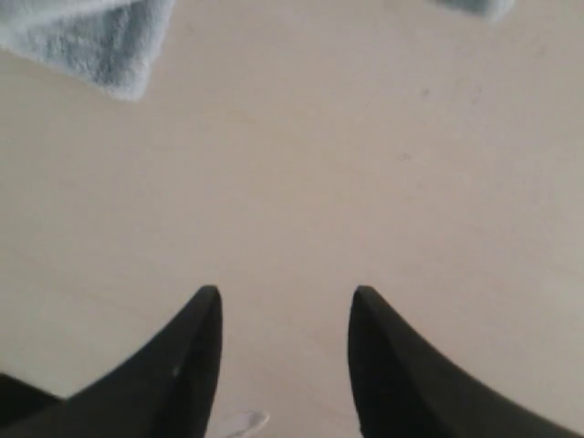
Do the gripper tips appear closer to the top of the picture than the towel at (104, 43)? no
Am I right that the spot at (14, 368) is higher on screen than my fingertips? no
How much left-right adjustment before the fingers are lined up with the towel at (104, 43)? 8.8 centimeters left
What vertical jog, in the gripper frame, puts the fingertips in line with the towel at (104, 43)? 6.6 centimeters up
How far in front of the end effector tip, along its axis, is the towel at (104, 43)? 13.1 centimeters
